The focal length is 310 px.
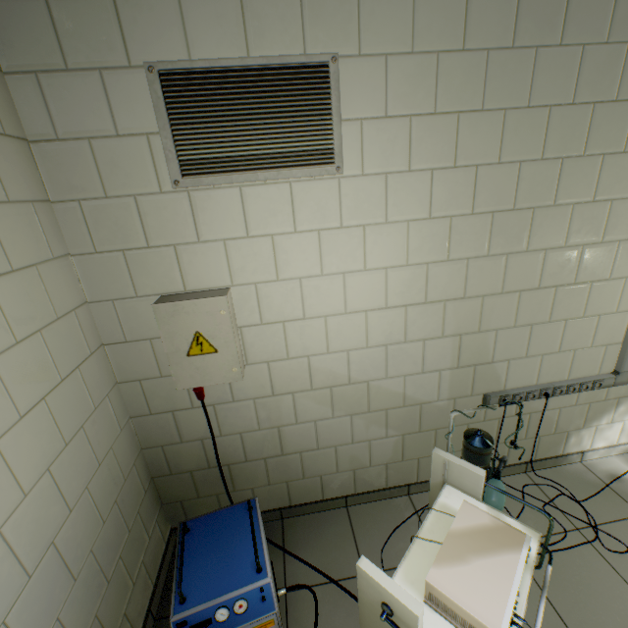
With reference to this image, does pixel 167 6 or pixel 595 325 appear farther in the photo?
pixel 595 325

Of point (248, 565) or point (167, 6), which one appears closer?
point (167, 6)

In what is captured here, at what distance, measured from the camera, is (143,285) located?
65.4 inches

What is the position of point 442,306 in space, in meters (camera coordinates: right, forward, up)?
(0.80, 1.95, 0.05)

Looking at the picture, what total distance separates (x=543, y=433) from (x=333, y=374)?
6.01ft

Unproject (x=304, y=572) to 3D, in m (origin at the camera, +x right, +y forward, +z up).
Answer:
(-0.06, 2.04, -1.68)

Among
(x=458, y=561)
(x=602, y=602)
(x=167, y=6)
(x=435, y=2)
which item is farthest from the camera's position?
(x=602, y=602)

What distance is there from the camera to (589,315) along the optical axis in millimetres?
2129

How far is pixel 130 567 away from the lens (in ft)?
5.66

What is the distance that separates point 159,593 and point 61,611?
94 centimetres

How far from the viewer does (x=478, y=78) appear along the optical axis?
60.2 inches

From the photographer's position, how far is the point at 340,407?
6.95 ft

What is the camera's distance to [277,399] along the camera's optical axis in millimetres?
2027

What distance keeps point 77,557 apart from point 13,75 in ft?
6.71

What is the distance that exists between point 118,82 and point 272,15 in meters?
0.72

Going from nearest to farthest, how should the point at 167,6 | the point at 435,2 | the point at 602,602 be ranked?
the point at 167,6, the point at 435,2, the point at 602,602

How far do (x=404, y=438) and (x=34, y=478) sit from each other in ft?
6.78

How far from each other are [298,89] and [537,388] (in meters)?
2.42

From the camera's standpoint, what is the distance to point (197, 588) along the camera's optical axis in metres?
1.40

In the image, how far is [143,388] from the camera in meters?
1.87

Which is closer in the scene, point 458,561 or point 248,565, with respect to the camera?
point 458,561

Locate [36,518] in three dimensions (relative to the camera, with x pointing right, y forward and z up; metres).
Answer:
(-1.04, 1.18, -0.77)

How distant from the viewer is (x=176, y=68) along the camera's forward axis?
1346mm
